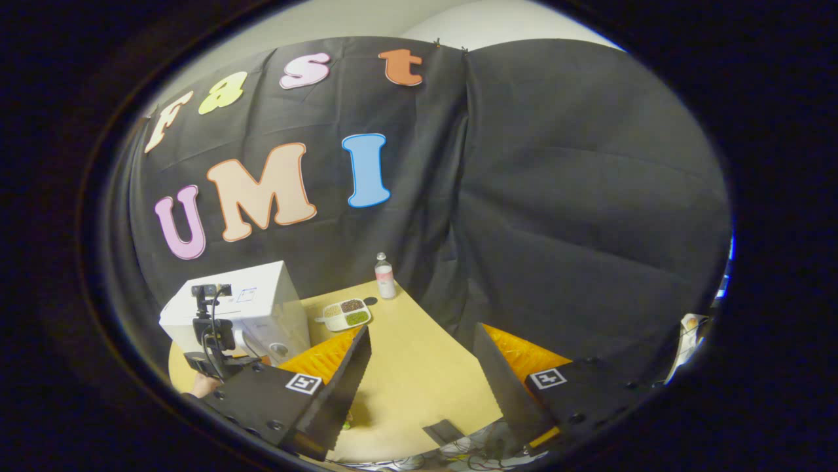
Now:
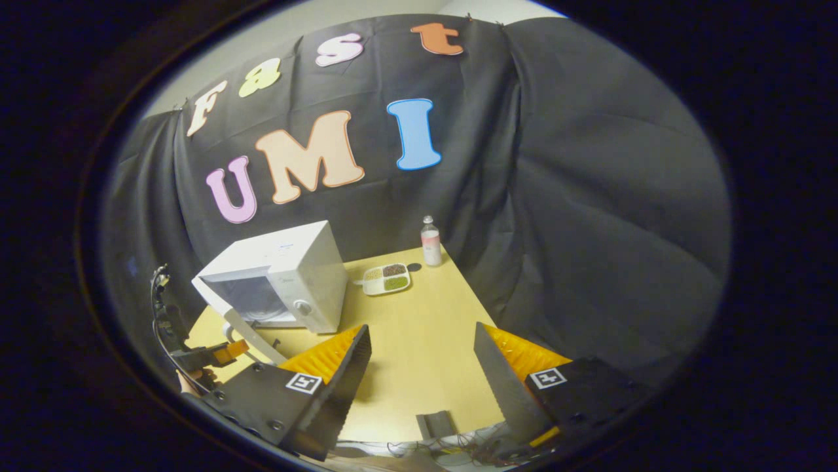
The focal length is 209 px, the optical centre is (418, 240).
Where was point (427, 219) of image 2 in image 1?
[380, 256]
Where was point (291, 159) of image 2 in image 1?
[242, 193]
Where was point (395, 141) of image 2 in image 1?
[347, 177]
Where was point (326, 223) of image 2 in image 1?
[282, 262]
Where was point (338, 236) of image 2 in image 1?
[292, 275]
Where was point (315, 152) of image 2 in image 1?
[267, 187]
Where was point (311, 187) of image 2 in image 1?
[263, 225]
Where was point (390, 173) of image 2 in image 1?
[341, 211]
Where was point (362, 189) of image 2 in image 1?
[313, 227]
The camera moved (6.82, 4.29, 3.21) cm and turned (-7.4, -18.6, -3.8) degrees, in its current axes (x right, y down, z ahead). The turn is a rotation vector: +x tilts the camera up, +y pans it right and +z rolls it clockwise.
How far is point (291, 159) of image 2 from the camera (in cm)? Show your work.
Match in image 1: (242, 193)
Lens distortion: too large to triangulate
Depth ≈ 56.8 cm
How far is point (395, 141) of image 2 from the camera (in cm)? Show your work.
Match in image 1: (347, 177)
Lens distortion: too large to triangulate
Depth ≈ 63.1 cm
